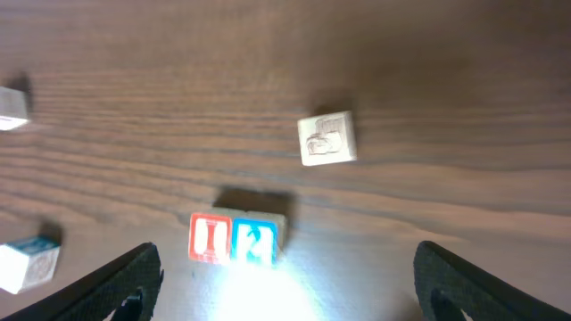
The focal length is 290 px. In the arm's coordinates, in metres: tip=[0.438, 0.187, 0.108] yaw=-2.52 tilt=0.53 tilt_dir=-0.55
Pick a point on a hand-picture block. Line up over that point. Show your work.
Hand-picture block: pixel (248, 243)
Spot straight below the gripper: (319, 217)
Offset right in the picture ≈ -0.043 m
Offset up in the picture ≈ -0.015 m
Picture right, in the arm's axes = (cos(yaw), sin(yaw)) = (cos(-2.52), sin(-2.52)) = (-0.813, -0.582)
Picture up, in the arm's axes = (-sin(yaw), cos(yaw)) = (0.582, -0.813)
Move = offset right · picture right + offset up · picture up = -0.043 · (-0.813, -0.582) + (-0.015) · (0.582, -0.813) = (0.026, 0.037) m
Goal = tip + move = (0.438, 0.187) + (0.026, 0.037) = (0.464, 0.224) m
Length of the move = √(0.026² + 0.037²) = 0.045 m
Lined up before moving (within 0.02 m)? 0.045 ≥ 0.02, so no
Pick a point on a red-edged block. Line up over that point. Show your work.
Red-edged block: pixel (211, 226)
Spot straight below the gripper: (319, 217)
Offset right in the picture ≈ -0.069 m
Offset up in the picture ≈ -0.005 m
Picture right, in the arm's axes = (cos(yaw), sin(yaw)) = (cos(-2.52), sin(-2.52)) = (-0.813, -0.582)
Picture up, in the arm's axes = (-sin(yaw), cos(yaw)) = (0.582, -0.813)
Move = offset right · picture right + offset up · picture up = -0.069 · (-0.813, -0.582) + (-0.005) · (0.582, -0.813) = (0.053, 0.044) m
Goal = tip + move = (0.438, 0.187) + (0.053, 0.044) = (0.491, 0.231) m
Length of the move = √(0.053² + 0.044²) = 0.069 m
Lined up before moving (within 0.02 m)? 0.069 ≥ 0.02, so no
